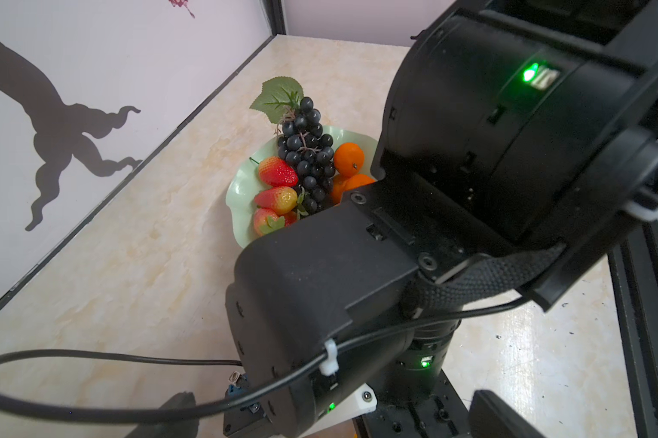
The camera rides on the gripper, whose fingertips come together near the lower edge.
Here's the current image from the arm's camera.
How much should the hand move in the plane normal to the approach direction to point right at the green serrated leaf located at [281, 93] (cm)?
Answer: 6.2 cm left, 8.4 cm up
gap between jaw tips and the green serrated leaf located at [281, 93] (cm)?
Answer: approx. 39.6 cm
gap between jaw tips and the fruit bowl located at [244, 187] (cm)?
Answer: approx. 34.0 cm
